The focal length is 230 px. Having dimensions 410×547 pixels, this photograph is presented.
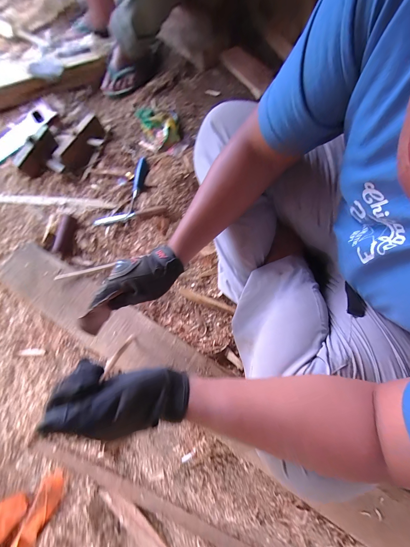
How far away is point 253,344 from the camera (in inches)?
16.18

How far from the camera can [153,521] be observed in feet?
1.447

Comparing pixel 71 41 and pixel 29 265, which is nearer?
pixel 29 265

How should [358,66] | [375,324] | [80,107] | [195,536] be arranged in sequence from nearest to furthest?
[358,66] < [375,324] < [195,536] < [80,107]

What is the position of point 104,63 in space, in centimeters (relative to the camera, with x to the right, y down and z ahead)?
(-35.5, -73.2, 88.5)

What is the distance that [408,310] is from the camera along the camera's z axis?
10.10 inches

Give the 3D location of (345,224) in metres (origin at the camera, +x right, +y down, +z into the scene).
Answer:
(0.217, -0.072, 0.370)

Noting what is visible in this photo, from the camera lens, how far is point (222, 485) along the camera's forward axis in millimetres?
457

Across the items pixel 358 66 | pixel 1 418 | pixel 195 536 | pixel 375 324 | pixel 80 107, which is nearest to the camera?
pixel 358 66

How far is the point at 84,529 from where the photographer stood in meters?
0.432

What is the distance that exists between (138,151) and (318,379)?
77.4 cm

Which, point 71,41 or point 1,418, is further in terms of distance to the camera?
point 71,41

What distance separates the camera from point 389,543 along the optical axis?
36.9 cm

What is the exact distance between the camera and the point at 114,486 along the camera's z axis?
1.528 ft

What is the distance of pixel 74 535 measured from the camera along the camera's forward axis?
432 mm

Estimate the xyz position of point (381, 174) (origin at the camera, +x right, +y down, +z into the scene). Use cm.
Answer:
(17.1, -9.4, 23.6)

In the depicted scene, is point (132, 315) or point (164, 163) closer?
point (132, 315)

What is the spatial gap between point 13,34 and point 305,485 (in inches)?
66.69

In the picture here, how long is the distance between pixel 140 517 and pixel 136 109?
112.6 cm

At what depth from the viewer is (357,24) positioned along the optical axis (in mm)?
210

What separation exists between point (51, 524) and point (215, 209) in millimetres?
705

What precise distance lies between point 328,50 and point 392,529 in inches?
27.55

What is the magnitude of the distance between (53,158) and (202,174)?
1.496ft
